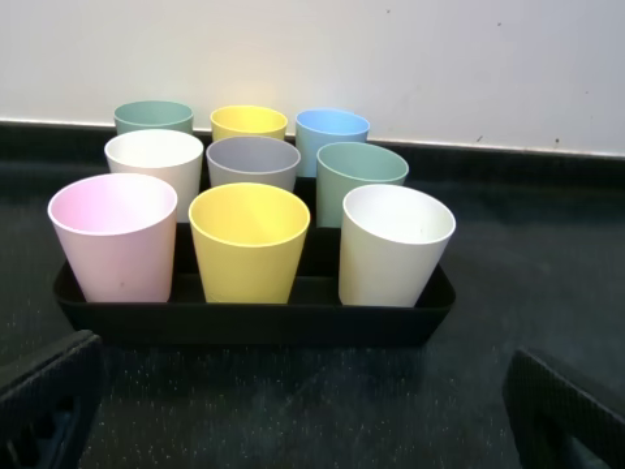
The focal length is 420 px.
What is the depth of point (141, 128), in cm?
35.6
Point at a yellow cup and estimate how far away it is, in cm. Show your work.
Pixel: (249, 216)
Edges: (249, 183), (249, 302)
Size in pixels = 302 - 183 = 119 px
True size ≈ 8.1 cm
Distance from the camera = focal length × true size / size in pixels = 420 × 8.1 / 119 = 28.6 cm
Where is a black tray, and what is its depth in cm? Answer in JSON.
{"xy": [310, 321], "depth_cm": 26.7}
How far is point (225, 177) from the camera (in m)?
0.31
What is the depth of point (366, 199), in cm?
29.1
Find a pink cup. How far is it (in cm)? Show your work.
Pixel: (113, 209)
Edges: (112, 173), (112, 301)
Size in pixels = 301 - 173 = 128 px
True size ≈ 8.3 cm
Distance from the camera = focal length × true size / size in pixels = 420 × 8.3 / 128 = 27.2 cm
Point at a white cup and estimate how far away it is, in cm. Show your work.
Pixel: (400, 223)
Edges: (394, 305), (400, 187)
Size in pixels = √((400 - 394)² + (305 - 187)²) = 118 px
True size ≈ 8.3 cm
Distance from the camera = focal length × true size / size in pixels = 420 × 8.3 / 118 = 29.5 cm
